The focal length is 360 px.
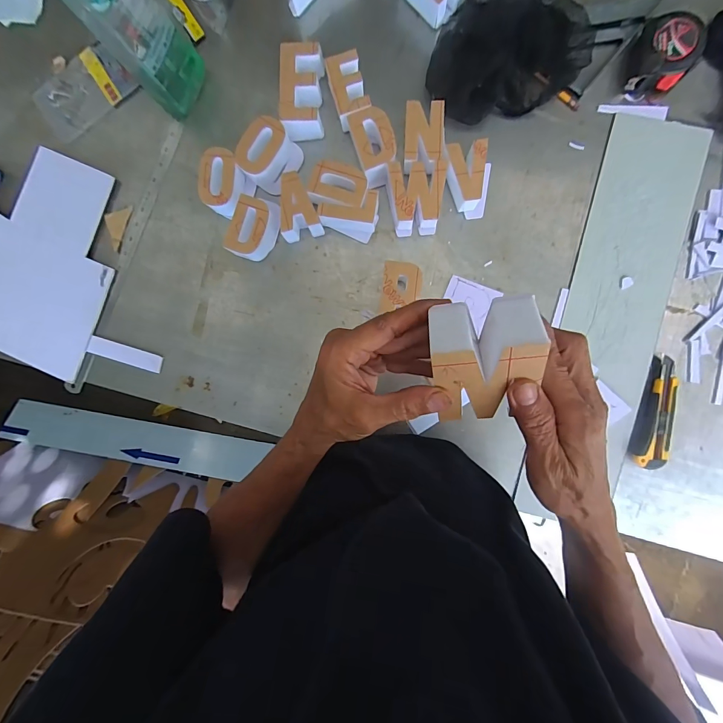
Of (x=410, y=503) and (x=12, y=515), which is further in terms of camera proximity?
(x=12, y=515)

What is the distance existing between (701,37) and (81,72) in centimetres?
90.7

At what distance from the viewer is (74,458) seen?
1.305 metres

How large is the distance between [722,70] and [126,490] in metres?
1.743

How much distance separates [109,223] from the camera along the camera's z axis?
585 millimetres

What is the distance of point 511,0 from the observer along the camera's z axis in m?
0.533

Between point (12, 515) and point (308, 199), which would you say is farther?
point (12, 515)

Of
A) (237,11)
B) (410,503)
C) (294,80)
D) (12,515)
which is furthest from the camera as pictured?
(12,515)

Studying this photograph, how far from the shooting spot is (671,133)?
52.8cm

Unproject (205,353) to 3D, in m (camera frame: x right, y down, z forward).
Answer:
(-0.253, -0.013, 0.590)

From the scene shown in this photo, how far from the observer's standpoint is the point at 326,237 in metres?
0.567

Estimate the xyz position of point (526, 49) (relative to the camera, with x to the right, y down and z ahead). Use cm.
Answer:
(23.2, -43.9, 51.1)

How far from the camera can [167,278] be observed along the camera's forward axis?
585 mm

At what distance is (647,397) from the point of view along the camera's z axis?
0.537m

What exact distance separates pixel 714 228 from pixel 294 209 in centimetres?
60.9

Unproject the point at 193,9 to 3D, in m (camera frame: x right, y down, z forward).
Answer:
(-0.269, -0.562, 0.581)

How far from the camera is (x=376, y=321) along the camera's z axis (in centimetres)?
26.3

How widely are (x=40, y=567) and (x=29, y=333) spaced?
72.2cm

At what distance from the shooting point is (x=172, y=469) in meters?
1.333

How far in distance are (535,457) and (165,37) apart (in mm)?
664

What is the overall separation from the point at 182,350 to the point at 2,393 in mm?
1400

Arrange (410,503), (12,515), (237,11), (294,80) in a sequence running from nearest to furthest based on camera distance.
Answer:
(410,503) → (294,80) → (237,11) → (12,515)
